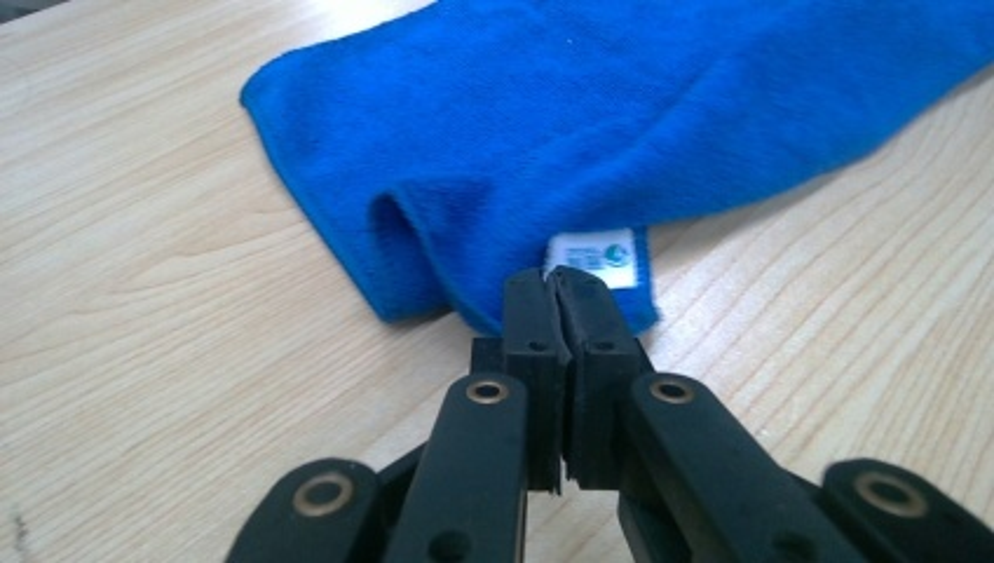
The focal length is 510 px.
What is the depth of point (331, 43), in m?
0.237
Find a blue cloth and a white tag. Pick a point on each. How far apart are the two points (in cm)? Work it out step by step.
Blue cloth: pixel (481, 127), depth ~ 20.4 cm
White tag: pixel (598, 252), depth ~ 16.1 cm
Gap across the image ~ 6.5 cm
Depth gap = 20.4 - 16.1 = 4.3 cm
Straight-line distance = sqrt(gap across the image**2 + depth gap**2) = sqrt(6.5**2 + 4.3**2) = 7.8 cm
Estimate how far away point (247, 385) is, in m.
0.149
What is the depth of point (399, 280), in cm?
15.5
